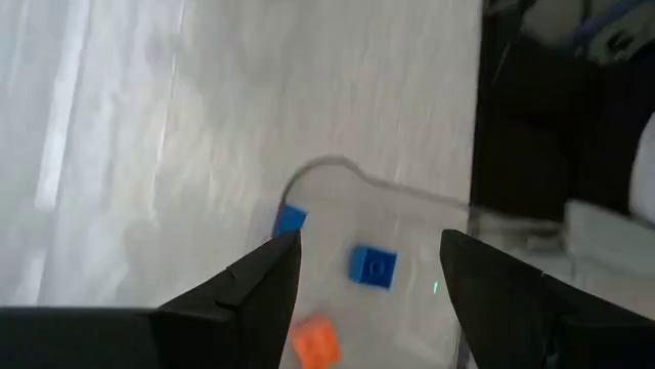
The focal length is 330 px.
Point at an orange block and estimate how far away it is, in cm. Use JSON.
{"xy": [314, 333], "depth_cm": 27.2}
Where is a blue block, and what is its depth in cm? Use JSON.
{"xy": [374, 261], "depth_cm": 28.4}
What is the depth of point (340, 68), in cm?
30.9
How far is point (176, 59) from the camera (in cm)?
24.9
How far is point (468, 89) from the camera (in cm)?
37.7
